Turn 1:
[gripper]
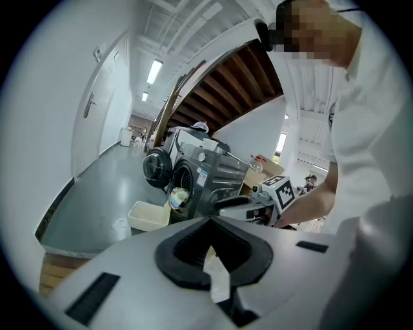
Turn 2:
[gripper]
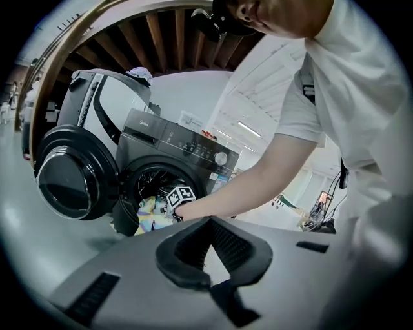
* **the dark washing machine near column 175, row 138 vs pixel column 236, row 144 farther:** pixel column 236, row 144
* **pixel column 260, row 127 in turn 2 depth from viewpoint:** 3.28 metres
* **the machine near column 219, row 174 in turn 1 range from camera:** 0.70 metres
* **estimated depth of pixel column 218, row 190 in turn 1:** 0.76 metres
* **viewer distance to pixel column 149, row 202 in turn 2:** 0.51 metres
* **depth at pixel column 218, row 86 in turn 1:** 1.46 metres
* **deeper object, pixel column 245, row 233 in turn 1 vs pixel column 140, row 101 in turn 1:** pixel column 140, row 101 in turn 1
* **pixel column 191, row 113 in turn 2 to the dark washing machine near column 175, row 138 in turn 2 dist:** 1.54 metres
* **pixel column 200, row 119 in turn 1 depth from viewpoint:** 2.27 metres
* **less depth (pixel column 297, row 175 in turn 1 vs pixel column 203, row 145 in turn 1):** pixel column 203, row 145 in turn 1
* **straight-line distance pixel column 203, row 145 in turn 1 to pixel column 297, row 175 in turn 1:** 4.89 metres
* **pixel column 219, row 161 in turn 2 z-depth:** 0.47 metres
